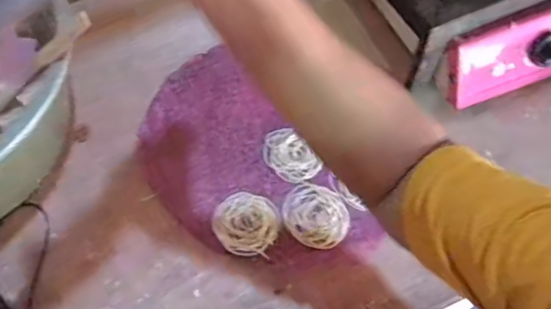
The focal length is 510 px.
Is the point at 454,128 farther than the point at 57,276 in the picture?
Yes

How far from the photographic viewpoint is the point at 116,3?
0.761 meters

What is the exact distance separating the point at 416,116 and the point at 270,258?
0.302m

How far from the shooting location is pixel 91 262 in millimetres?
600

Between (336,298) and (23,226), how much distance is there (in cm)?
39.1

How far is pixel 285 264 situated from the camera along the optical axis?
612 millimetres

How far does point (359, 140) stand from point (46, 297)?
0.415 metres

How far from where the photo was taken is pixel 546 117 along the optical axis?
2.330 ft

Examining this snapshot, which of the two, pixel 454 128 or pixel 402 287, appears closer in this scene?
pixel 402 287

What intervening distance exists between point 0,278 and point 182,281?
0.210m

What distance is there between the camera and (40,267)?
591mm

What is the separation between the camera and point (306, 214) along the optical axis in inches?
24.98

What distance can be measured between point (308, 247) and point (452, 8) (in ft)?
1.117

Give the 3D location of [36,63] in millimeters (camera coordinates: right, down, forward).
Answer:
(-265, -101, 544)

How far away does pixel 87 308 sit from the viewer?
0.575 metres

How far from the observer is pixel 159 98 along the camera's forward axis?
71.0cm

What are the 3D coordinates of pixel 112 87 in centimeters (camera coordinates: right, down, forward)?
(-26.1, -10.8, 79.7)

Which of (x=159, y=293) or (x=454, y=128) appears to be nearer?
(x=159, y=293)

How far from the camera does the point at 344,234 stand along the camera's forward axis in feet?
2.039

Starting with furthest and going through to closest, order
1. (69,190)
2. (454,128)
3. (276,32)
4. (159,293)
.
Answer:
(454,128)
(69,190)
(159,293)
(276,32)

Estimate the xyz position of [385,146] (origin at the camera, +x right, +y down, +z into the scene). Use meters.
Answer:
(0.079, -0.007, 0.374)

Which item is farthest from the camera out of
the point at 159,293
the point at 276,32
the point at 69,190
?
the point at 69,190

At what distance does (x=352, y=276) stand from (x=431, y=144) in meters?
0.274
